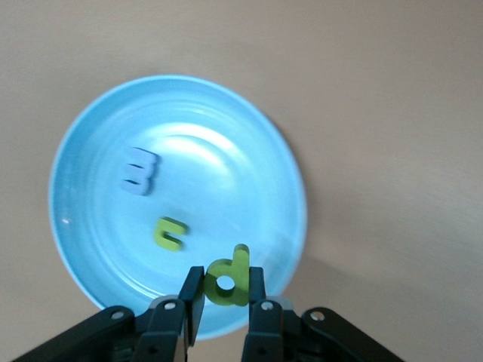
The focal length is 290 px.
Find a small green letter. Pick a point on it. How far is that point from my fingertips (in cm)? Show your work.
Where the fingertips would meet: pixel (225, 294), depth ≈ 16.4 cm
Small green letter: pixel (161, 231), depth ≈ 23.3 cm
Ahead = object depth - fingertip depth = 23.3 - 16.4 = 6.9 cm
Right of the fingertips ≈ -5.6 cm
Down from the fingertips ≈ -2.4 cm
Distance = √(ahead² + right² + down²) = √(6.9² + (-5.6)² + (-2.4)²) = 9.2 cm
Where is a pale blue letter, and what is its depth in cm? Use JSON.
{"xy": [139, 171], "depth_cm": 23.2}
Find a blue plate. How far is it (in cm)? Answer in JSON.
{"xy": [90, 151], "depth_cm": 23.3}
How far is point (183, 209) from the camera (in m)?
0.235
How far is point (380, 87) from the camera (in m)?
0.206
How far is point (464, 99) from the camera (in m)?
0.199
